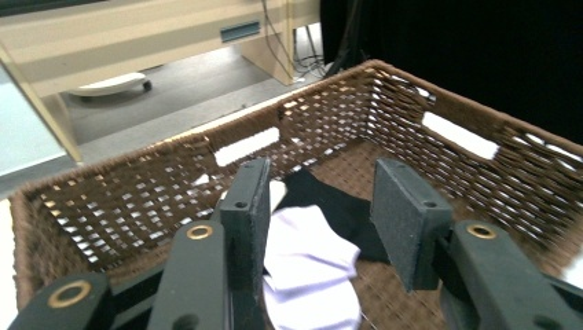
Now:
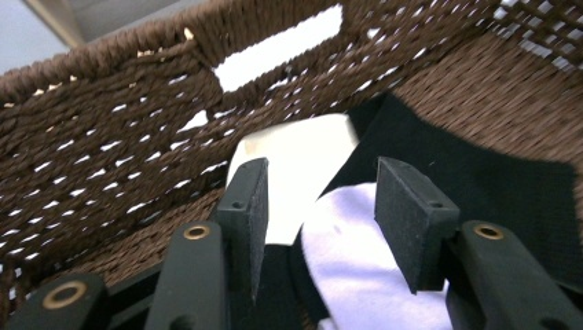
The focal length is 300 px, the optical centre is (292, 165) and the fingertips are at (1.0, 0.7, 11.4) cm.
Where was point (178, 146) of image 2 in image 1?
[191, 193]
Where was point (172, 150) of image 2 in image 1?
[189, 195]
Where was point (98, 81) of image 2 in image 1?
[166, 156]
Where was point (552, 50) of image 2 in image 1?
[394, 150]
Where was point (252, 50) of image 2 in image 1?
[233, 146]
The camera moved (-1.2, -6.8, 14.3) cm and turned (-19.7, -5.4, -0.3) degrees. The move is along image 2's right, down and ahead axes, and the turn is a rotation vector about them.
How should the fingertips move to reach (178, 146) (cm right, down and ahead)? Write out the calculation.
Same point in image 1: (191, 193)
Lens distortion: small
Without the rotation = (191, 193) rotated by (19.7, 5.4, 0.3) degrees = (220, 88)
Shift in y = 88 - 146 = -58 px
Pixels from centre = 88 - 165 = -77 px
Depth = (focal length * move down - pixels from centre * move ahead) / shift = (300 * (-6.8) - (-77) * 14.3) / (-58) = (-2040 - (-1101.1)) / (-58) = -938.9 / (-58) = 16.2 cm
Right of the camera = (x - centre x) * depth / focal length = (178 - 292) * 16.2 / 300 = -6.2 cm
Down from the camera = (y - centre y) * depth / focal length = (146 - 165) * 16.2 / 300 = -1.0 cm
Offset = (right, down, depth) - fingertips = (-6.2, -1.0, 16.2) - (1.0, 0.7, 11.4) = (-7.2, -1.7, 4.8) cm
If I closed now, would that point be between the fingertips? no
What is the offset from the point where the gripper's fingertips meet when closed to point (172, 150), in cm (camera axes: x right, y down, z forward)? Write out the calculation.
Same point in image 1: (189, 195)
Lens distortion: small
Without the rotation = (189, 195) rotated by (19.7, 5.4, 0.3) degrees = (218, 90)
Shift in y = 90 - 150 = -60 px
Pixels from centre = 90 - 165 = -75 px
Depth = (focal length * move down - pixels from centre * move ahead) / shift = (300 * (-6.8) - (-75) * 14.3) / (-60) = (-2040 - (-1072.5)) / (-60) = -967.5 / (-60) = 16.1 cm
Right of the camera = (x - centre x) * depth / focal length = (172 - 292) * 16.1 / 300 = -6.4 cm
Down from the camera = (y - centre y) * depth / focal length = (150 - 165) * 16.1 / 300 = -0.8 cm
Offset = (right, down, depth) - fingertips = (-6.4, -0.8, 16.1) - (1.0, 0.7, 11.4) = (-7.4, -1.5, 4.7) cm
If I closed now, would that point be between the fingertips? no
